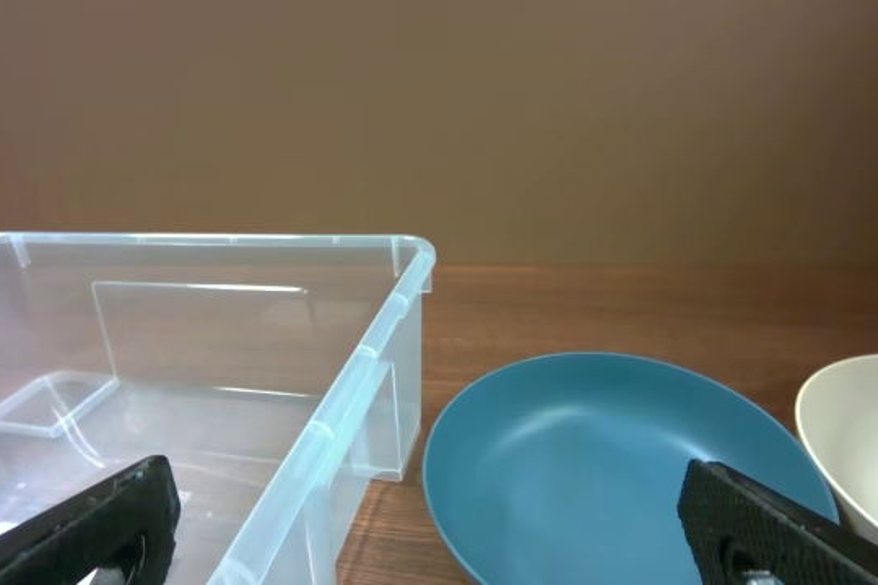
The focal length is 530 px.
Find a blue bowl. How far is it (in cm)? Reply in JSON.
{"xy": [568, 437], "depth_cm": 35.8}
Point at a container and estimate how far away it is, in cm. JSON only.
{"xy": [210, 350], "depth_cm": 41.9}
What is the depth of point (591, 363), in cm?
36.7
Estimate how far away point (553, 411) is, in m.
0.367
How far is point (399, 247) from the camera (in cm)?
34.8
